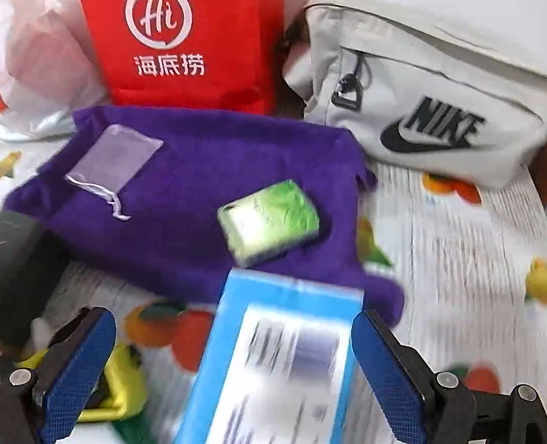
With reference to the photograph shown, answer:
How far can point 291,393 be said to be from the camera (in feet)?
0.51

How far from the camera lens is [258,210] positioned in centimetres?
26.7

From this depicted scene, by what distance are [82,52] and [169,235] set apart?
32.3 centimetres

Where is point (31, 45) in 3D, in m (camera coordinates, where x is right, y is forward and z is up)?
(-0.300, 0.272, 0.231)

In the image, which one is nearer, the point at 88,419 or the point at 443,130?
the point at 88,419

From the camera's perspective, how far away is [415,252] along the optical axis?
0.29 m

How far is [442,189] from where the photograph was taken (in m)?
0.34

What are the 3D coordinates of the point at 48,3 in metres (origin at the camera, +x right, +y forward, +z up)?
(-0.303, 0.285, 0.315)

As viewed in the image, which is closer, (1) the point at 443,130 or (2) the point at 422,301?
(2) the point at 422,301

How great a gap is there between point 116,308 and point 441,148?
363 mm

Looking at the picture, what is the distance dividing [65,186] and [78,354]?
314mm

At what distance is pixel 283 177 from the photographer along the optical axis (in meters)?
0.34

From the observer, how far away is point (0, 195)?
32.1cm

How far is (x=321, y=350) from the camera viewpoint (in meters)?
0.17

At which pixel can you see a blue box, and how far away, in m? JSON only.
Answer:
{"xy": [269, 411], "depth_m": 0.149}

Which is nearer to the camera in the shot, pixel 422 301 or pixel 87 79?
pixel 422 301

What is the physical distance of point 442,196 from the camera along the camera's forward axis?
0.33 meters

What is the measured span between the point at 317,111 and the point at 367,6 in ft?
0.44
